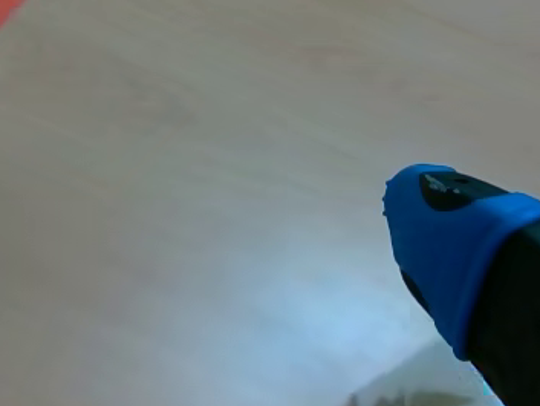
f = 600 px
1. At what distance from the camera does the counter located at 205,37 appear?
44.0 cm.
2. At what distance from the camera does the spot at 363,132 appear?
42.8 cm.
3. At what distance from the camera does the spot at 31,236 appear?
32.9 cm.
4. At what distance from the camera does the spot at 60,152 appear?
36.2 cm.
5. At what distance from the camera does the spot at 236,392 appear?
31.6 cm.
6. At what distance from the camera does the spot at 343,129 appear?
42.5 cm.
